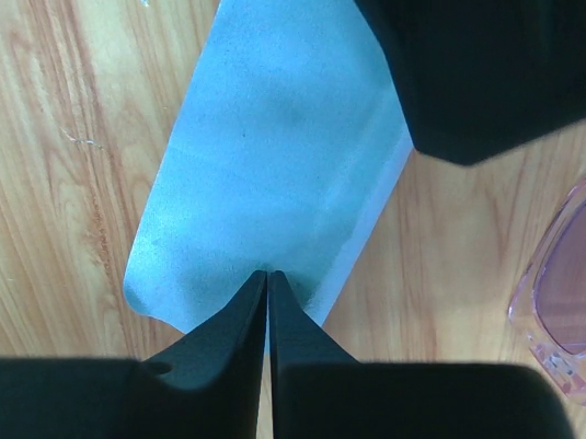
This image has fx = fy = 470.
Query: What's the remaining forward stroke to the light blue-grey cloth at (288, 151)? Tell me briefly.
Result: Around 2 cm to go.
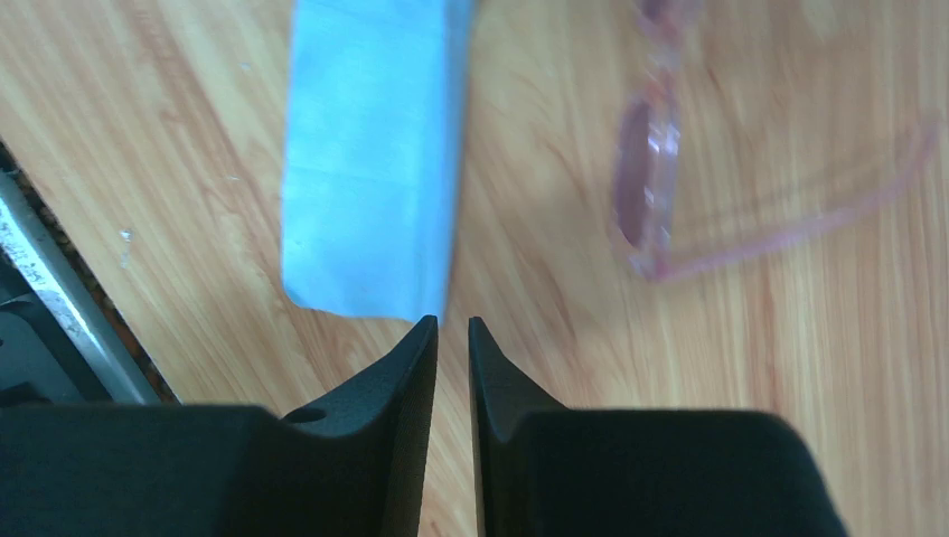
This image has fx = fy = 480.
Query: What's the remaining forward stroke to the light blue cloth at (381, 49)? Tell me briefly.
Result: Around 8 cm to go.
